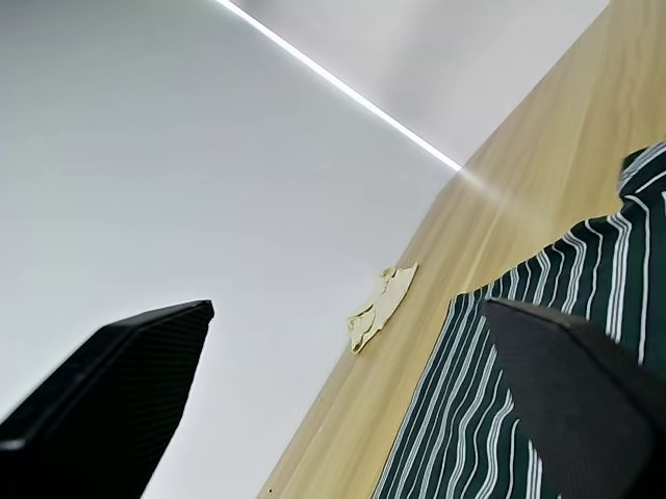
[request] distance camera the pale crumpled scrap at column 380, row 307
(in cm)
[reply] 70.1
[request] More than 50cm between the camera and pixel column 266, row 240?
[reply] Yes
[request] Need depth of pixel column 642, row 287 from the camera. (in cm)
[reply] 18.3
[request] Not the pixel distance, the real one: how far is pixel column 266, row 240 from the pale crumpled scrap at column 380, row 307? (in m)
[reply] 0.311
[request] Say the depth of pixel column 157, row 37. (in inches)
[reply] 33.0
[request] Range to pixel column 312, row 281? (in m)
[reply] 0.764
